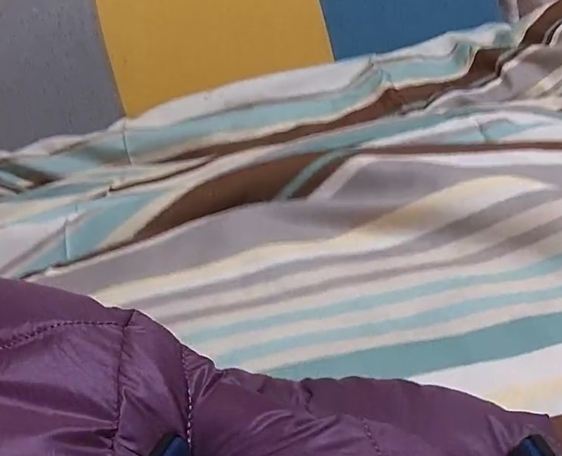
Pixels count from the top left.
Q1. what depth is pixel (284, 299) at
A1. I'd estimate 22.8cm.

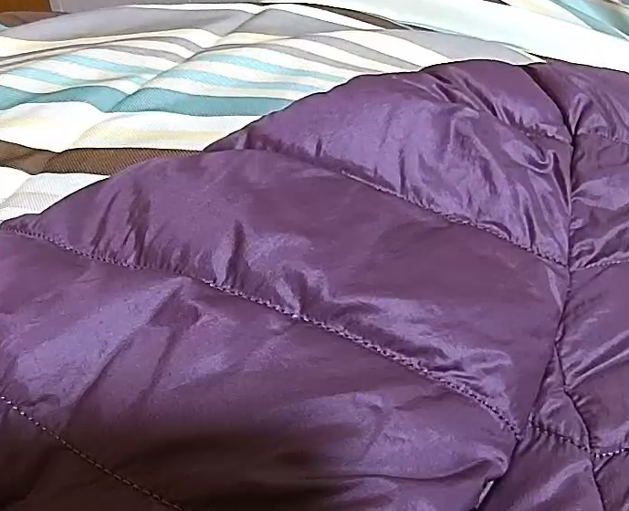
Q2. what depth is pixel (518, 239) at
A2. I'd estimate 14.2cm.

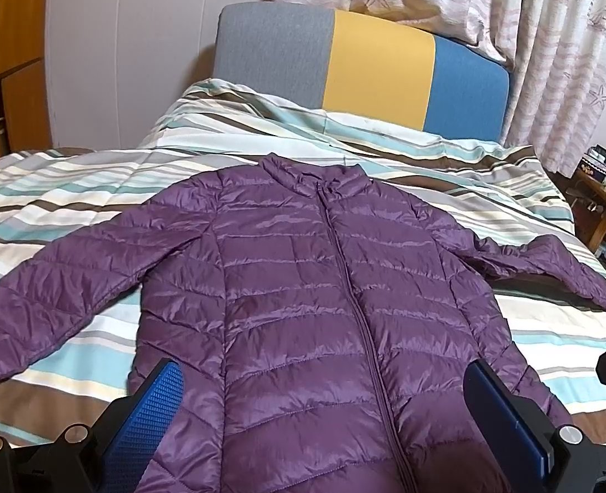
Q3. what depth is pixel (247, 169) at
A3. I'd estimate 53.9cm.

